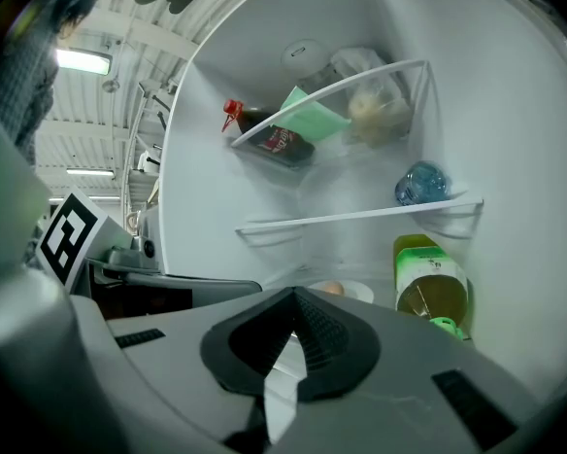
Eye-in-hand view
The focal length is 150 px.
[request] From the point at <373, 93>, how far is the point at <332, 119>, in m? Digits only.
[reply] 0.100
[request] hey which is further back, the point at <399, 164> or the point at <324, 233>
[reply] point at <324, 233>
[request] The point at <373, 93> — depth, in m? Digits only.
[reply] 0.193
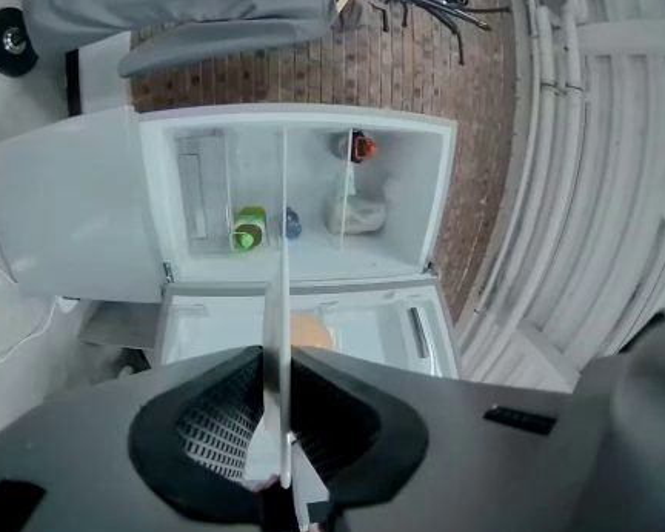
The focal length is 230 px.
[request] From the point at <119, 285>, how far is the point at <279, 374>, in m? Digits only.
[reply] 0.656
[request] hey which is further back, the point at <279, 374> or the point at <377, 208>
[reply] point at <377, 208>
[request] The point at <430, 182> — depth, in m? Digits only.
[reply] 0.654
